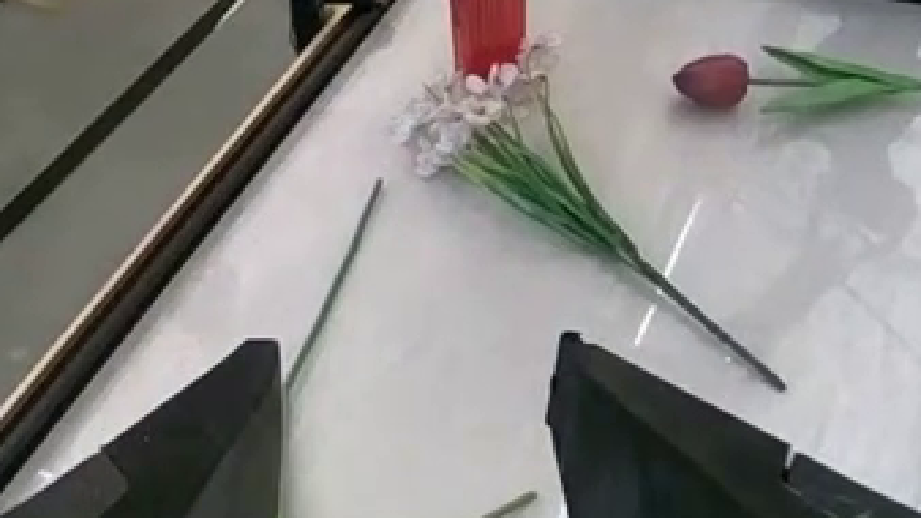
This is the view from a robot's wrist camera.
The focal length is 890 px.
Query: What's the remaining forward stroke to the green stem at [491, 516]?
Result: about 25.6 cm
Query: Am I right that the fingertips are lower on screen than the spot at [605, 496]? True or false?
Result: false
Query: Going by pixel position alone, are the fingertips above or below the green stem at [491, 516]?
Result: above
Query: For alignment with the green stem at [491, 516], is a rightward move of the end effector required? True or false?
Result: true
